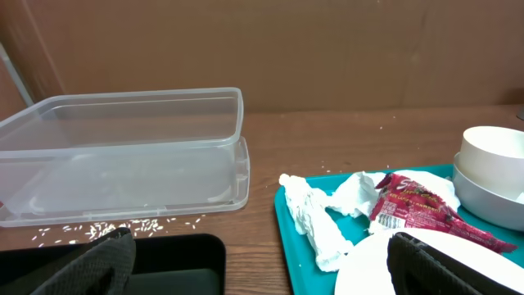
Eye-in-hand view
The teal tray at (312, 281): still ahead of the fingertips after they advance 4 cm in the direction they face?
yes

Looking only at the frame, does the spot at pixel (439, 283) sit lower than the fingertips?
yes

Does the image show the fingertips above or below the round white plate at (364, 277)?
above

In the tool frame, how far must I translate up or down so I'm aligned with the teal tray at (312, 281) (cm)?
down by 15.5 cm

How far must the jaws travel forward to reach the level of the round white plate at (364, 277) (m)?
0.097 m

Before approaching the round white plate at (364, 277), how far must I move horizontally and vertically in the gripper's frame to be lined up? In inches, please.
right by 3.8 in, down by 5.6 in

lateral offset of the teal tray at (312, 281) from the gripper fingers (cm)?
right by 4.8 cm

